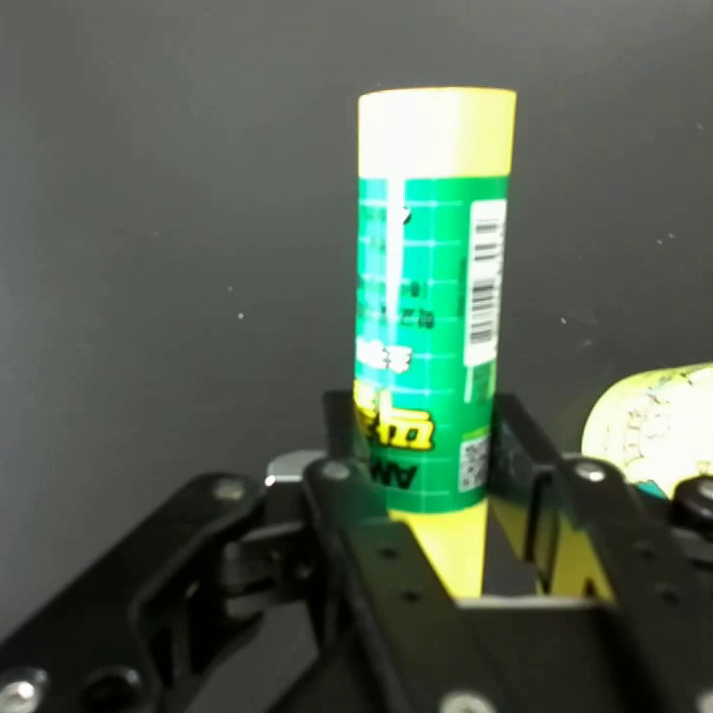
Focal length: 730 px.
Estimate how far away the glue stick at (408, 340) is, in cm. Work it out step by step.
Real span: about 3.1 cm
Edge pixels: (354, 340), (498, 342)
Apparent span = sqrt((498 - 354)^2 + (342 - 340)^2) = 144 px
Depth = focal length * real span / apparent span = 730 * 3.1 / 144 = 15.7 cm
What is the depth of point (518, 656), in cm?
8.7
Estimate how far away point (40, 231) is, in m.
0.302
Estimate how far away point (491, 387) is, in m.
0.160
